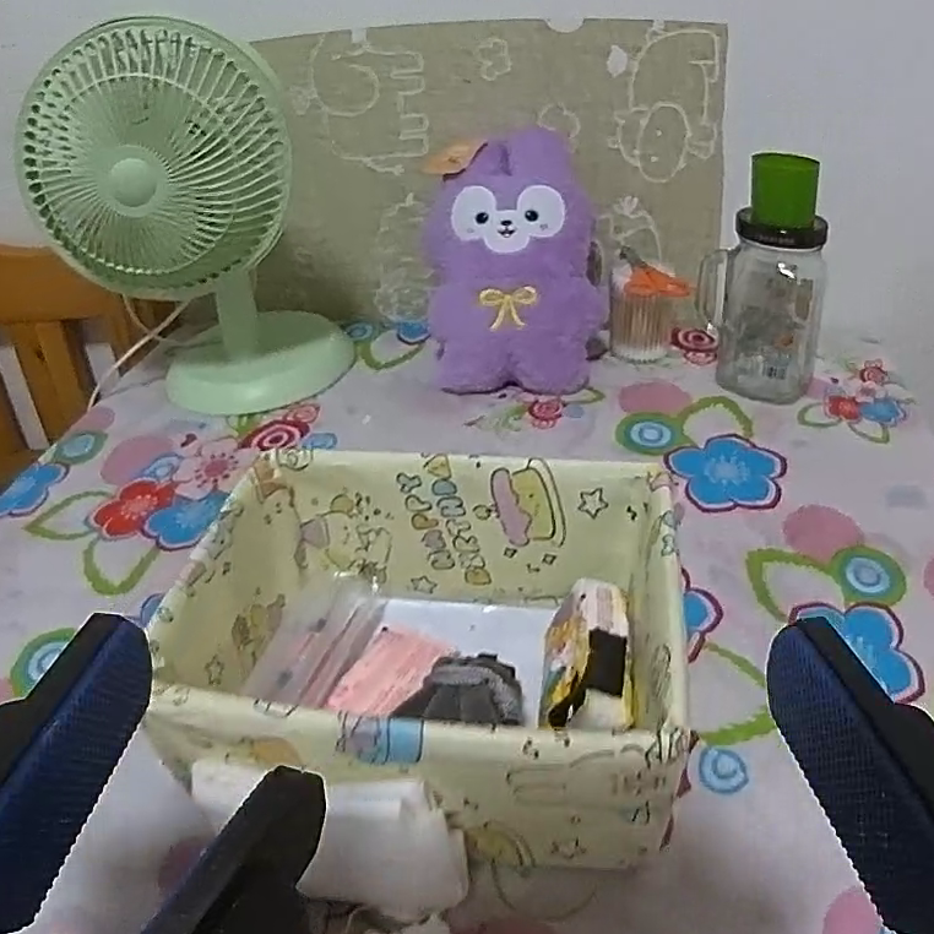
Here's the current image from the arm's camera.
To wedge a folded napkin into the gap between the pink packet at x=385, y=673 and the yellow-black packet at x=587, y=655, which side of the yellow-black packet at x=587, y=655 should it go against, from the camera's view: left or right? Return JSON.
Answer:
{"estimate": "left"}
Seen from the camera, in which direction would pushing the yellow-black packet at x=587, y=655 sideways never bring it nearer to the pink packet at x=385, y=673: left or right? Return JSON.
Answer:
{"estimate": "right"}
